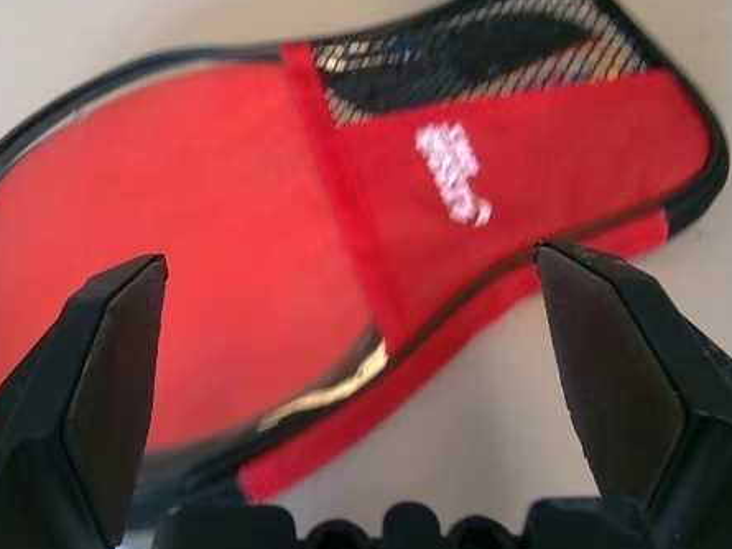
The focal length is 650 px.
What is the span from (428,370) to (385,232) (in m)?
0.046

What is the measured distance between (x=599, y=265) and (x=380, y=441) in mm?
103

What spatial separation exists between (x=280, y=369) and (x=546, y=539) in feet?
0.450

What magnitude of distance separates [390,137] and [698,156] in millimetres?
97

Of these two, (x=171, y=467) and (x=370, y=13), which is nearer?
(x=171, y=467)

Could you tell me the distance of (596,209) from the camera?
0.207 metres

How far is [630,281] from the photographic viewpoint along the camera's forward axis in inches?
4.04

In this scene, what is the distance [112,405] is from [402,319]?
116 millimetres

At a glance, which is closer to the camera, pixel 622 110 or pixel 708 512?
pixel 708 512

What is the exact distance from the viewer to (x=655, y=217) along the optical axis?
20.4cm

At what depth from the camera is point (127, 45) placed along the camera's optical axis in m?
0.293

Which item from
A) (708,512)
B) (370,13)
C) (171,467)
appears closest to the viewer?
(708,512)

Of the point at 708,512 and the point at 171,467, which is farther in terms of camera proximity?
the point at 171,467

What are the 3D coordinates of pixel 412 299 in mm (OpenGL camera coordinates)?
(14, -8, -200)

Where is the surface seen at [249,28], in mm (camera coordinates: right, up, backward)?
(-53, 113, -289)

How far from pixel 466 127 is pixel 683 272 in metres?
0.081

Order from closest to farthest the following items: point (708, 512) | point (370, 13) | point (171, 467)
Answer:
point (708, 512) → point (171, 467) → point (370, 13)

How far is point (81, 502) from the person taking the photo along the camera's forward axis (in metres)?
0.080

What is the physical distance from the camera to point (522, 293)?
0.205m

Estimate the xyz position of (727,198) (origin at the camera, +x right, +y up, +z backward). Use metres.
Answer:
(0.116, 0.025, -0.220)

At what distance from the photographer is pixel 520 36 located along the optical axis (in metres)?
0.241

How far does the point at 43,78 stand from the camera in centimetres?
28.8

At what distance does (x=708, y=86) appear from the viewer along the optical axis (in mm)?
243
